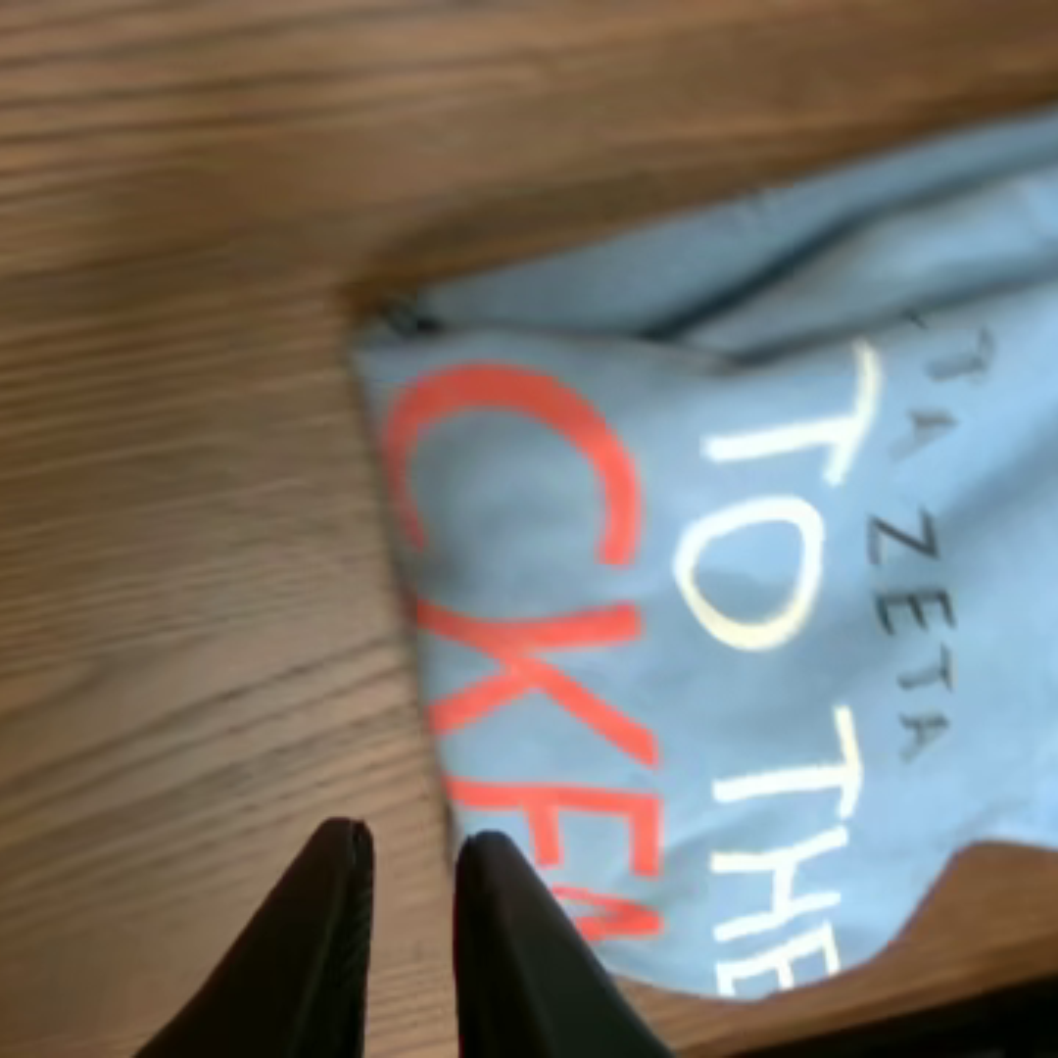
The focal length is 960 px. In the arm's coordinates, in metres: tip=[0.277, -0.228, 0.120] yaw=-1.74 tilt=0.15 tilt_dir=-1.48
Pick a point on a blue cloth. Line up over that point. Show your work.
Blue cloth: at (871, 456)
Going straight down, the gripper lands at: (331, 447)
Error right in the picture ≈ 0.104 m
Error up in the picture ≈ 0.008 m
Picture right, in the arm's axes = (cos(yaw), sin(yaw)) = (cos(-1.74), sin(-1.74)) = (-0.168, -0.986)
Picture up, in the arm's axes = (-sin(yaw), cos(yaw)) = (0.986, -0.168)
Move = error right · picture right + error up · picture up = 0.104 · (-0.168, -0.986) + 0.008 · (0.986, -0.168) = (-0.010, -0.104) m
Target = tip + move = (0.277, -0.228) + (-0.010, -0.104) = (0.267, -0.332) m
Length of the move = √((-0.010)² + (-0.104)²) = 0.104 m
Lined up before moving (within 0.02 m)? 0.104 ≥ 0.02, so no
